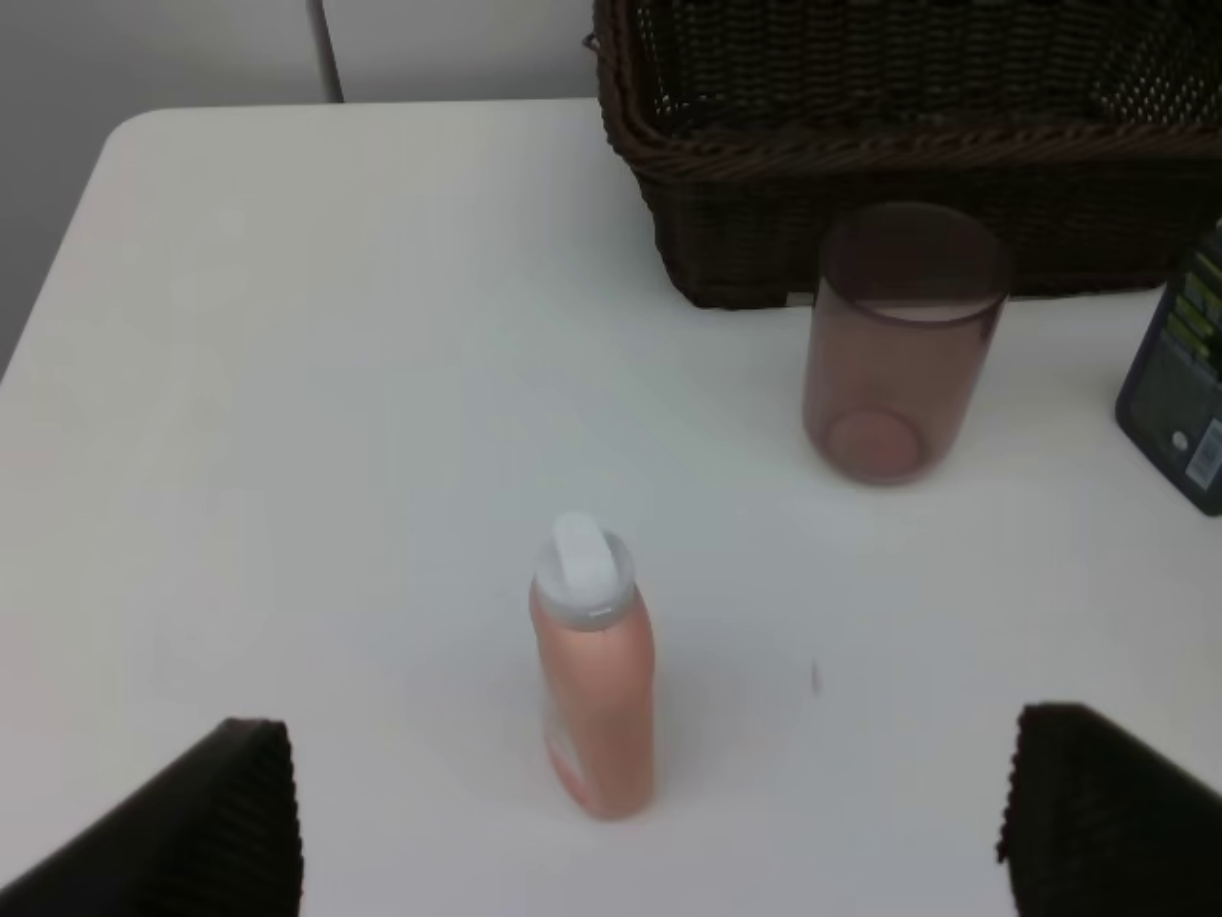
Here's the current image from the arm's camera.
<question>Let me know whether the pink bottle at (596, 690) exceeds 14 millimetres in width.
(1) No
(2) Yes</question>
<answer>(2)</answer>
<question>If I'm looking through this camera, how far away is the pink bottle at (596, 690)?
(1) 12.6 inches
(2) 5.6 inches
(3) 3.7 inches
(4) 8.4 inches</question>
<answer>(1)</answer>
